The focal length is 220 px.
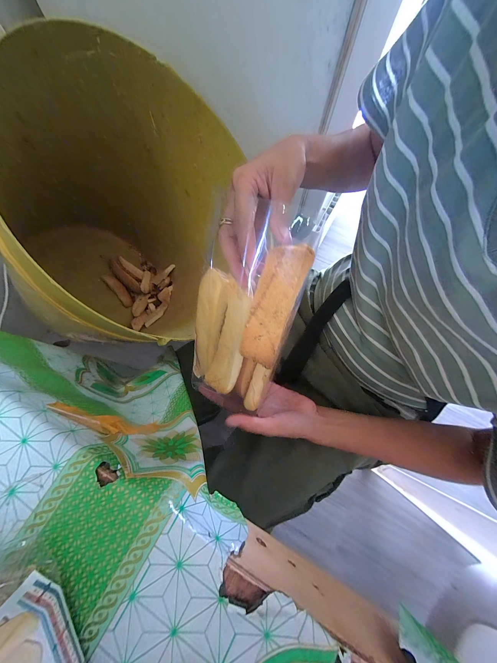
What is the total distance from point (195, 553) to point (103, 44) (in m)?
0.541

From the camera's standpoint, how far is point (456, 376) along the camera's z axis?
0.660ft

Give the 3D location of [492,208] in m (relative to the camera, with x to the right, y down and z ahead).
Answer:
(0.153, -0.077, 0.139)

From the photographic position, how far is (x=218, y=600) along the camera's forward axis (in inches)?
4.25

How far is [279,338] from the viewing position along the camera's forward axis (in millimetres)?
231

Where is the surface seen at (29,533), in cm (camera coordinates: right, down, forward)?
(-11.6, 10.7, 11.8)

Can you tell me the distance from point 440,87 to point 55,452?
344 mm

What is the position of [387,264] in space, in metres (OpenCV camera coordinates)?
(0.147, -0.071, 0.235)

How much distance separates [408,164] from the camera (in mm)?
185

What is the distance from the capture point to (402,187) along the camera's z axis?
0.639 feet

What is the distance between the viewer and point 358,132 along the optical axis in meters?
0.302

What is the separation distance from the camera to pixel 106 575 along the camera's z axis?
4.43 inches

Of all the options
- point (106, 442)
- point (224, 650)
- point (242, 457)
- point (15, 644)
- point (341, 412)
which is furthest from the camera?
point (341, 412)

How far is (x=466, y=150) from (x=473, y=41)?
6.2cm

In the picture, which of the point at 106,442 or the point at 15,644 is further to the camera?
the point at 106,442

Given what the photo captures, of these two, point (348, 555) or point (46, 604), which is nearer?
point (46, 604)

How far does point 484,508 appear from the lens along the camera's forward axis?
0.397 m

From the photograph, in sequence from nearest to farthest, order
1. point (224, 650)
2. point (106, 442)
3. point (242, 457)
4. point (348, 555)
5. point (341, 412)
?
point (224, 650) → point (106, 442) → point (242, 457) → point (341, 412) → point (348, 555)

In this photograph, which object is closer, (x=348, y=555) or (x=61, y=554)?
(x=61, y=554)

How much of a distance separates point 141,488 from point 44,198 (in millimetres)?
673

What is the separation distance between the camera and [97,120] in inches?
15.22

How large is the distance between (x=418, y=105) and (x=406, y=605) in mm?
970

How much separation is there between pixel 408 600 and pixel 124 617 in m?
0.838
